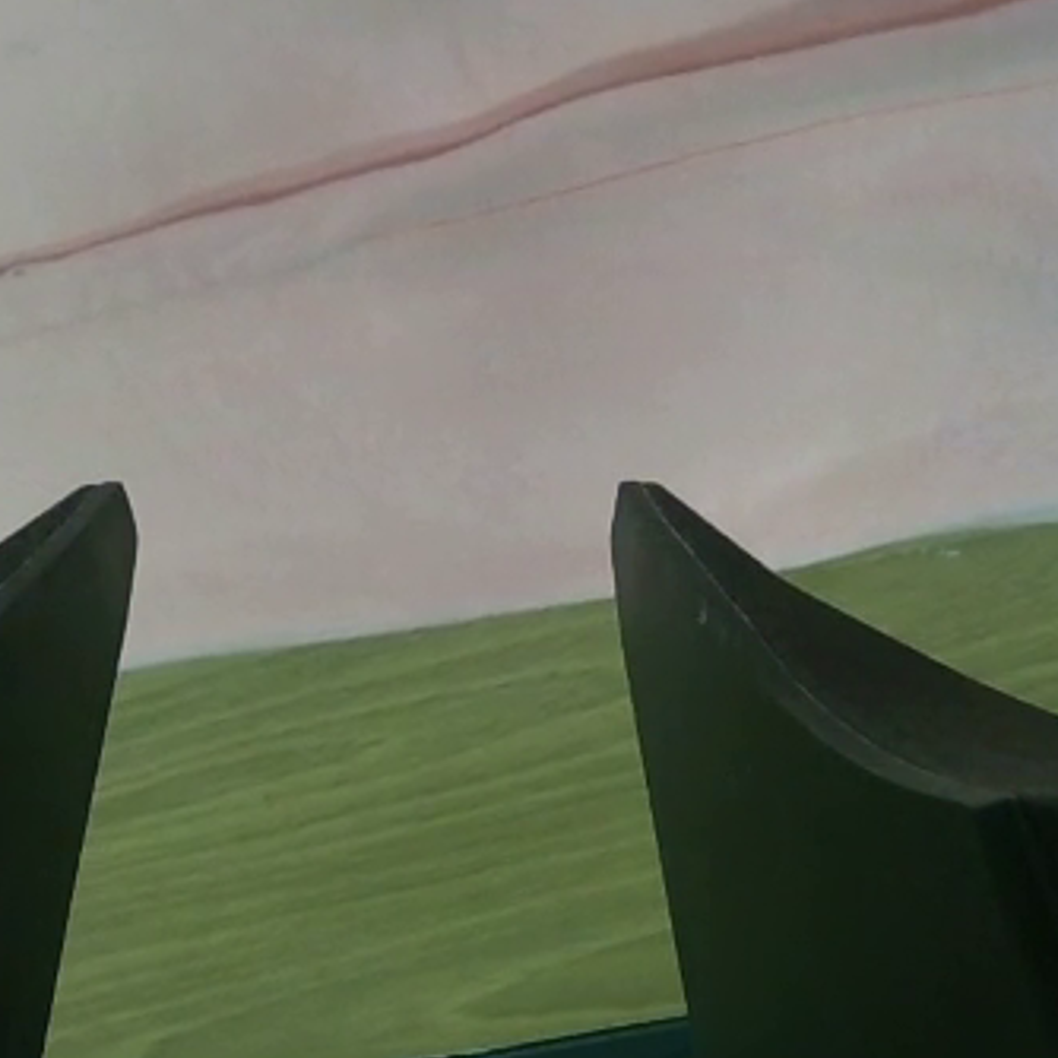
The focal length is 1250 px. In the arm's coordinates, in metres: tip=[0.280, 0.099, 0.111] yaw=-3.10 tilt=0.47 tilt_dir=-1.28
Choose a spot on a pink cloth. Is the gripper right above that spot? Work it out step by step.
Pink cloth: at (369, 74)
Going straight down, the gripper lands at: (449, 250)
Error right in the picture ≈ -0.015 m
Error up in the picture ≈ 0.033 m
Picture right, in the arm's axes = (cos(yaw), sin(yaw)) = (cos(-3.10), sin(-3.10)) = (-0.999, -0.042)
Picture up, in the arm's axes = (-sin(yaw), cos(yaw)) = (0.042, -0.999)
Move = error right · picture right + error up · picture up = -0.015 · (-0.999, -0.042) + 0.033 · (0.042, -0.999) = (0.016, -0.032) m
Target = tip + move = (0.280, 0.099) + (0.016, -0.032) = (0.296, 0.067) m
Distance to move = √(0.016² + (-0.032)²) = 0.036 m
Lined up (within 0.02 m)? 0.036 ≥ 0.02, so no
